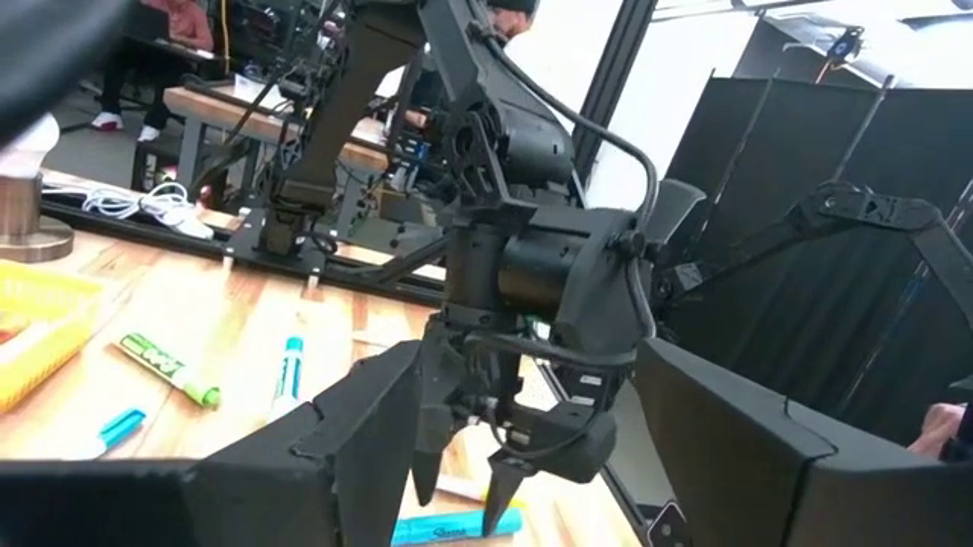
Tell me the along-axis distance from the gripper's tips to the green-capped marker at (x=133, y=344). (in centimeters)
About 27.2 centimeters.
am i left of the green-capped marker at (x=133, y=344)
No.
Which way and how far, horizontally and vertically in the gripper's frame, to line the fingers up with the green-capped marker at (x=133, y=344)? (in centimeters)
31.4 centimeters to the left and 13.8 centimeters down.
